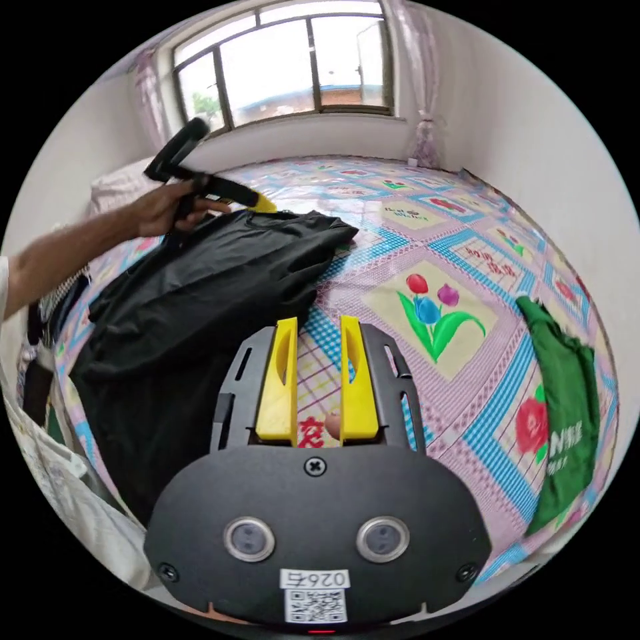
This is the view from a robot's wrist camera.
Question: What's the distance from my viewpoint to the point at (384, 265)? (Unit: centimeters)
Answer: 33.2 cm.

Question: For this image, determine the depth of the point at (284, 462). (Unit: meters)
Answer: 0.045 m.

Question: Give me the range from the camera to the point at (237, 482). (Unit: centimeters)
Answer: 3.9 cm.

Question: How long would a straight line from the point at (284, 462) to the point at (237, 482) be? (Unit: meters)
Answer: 0.015 m.

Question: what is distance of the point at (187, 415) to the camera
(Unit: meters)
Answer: 0.190 m.

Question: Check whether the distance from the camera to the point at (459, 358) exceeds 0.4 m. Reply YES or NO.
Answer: NO.

